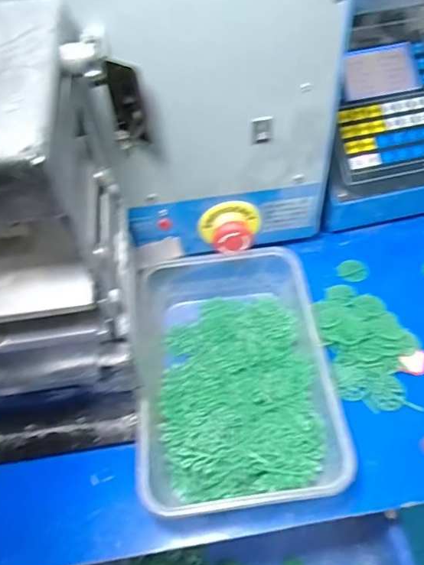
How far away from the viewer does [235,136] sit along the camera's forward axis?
370mm

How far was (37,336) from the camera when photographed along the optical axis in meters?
0.263

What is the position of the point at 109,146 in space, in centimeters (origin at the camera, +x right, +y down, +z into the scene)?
(-7.7, -10.2, 35.0)

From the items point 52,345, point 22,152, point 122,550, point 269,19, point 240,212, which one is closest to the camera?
point 22,152

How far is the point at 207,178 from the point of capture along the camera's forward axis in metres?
0.413

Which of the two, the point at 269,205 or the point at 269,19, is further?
the point at 269,205

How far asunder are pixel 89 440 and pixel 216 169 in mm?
245

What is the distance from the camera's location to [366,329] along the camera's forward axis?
40.9 centimetres

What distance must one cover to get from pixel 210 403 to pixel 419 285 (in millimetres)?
236

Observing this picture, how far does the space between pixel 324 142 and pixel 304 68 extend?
0.225 feet

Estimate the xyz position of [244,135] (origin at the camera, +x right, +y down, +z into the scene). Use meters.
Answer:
(0.026, -0.117, 0.370)

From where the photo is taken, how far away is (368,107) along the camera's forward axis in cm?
47.5

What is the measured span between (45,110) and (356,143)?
1.169ft

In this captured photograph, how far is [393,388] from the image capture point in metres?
0.388

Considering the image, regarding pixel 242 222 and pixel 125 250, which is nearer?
pixel 125 250

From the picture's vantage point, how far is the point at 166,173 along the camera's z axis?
1.331 ft

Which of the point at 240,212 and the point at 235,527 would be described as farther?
the point at 240,212

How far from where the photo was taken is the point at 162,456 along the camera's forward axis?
0.362 meters

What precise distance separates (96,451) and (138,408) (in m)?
0.059

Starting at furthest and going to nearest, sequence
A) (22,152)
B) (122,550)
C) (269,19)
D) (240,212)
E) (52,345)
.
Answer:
(240,212) → (122,550) → (269,19) → (52,345) → (22,152)

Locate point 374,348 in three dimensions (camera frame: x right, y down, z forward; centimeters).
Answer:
(14.0, 5.7, 40.4)

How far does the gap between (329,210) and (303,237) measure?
37mm

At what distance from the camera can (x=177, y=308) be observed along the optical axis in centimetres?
46.3
